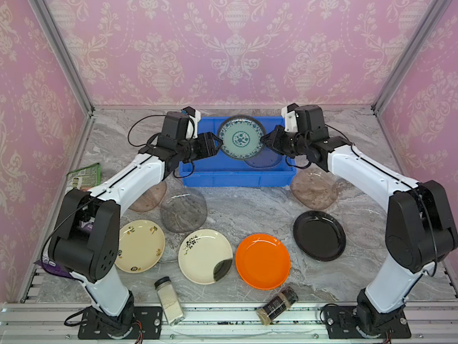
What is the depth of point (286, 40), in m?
1.038
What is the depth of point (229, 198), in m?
0.980
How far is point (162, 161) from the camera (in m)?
0.645
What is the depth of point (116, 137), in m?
1.153
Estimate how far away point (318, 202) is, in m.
0.968
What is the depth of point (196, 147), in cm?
80.1
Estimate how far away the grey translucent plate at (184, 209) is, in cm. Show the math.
Opposite edges: (160, 209), (208, 209)
Actual size ≈ 14.8 cm
Size in the image = 208 - 160 = 48 px
Focal length ≈ 300 px
Distance from the camera = focal length × actual size / size in the image = 300 × 14.8 / 48 = 92.5 cm
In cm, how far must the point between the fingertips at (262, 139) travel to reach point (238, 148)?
7.6
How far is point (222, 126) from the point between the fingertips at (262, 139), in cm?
12.8
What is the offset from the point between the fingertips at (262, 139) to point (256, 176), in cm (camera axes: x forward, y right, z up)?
5.8, -1.1, -12.0
